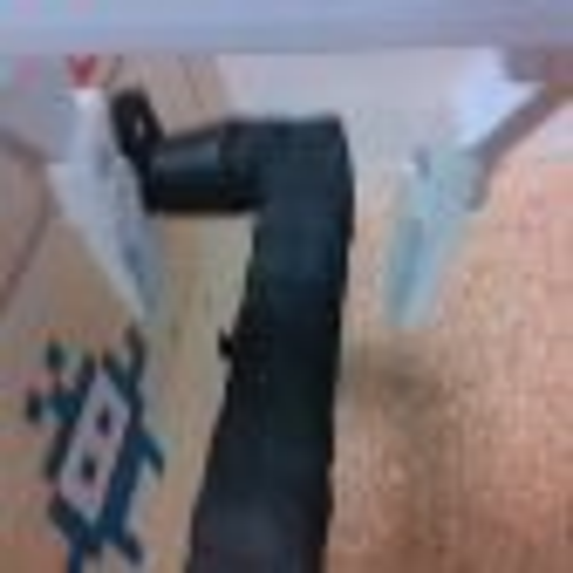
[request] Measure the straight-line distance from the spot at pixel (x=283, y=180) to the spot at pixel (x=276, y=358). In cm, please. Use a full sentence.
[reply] The spot at pixel (x=283, y=180) and the spot at pixel (x=276, y=358) sit about 6.4 cm from each other.
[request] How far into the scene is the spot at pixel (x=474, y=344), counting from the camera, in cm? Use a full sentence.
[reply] The camera is separated from the spot at pixel (x=474, y=344) by 35.4 cm.
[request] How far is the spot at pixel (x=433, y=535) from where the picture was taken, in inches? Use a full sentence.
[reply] The distance between the lens and the spot at pixel (x=433, y=535) is 11.7 in.
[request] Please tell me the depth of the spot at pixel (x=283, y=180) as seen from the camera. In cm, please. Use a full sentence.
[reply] The z-distance from the camera to the spot at pixel (x=283, y=180) is 21.7 cm.
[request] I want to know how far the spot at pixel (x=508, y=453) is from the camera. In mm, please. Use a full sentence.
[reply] The spot at pixel (x=508, y=453) lies at roughly 313 mm from the camera.
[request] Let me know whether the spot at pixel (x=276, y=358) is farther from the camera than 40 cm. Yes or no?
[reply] No
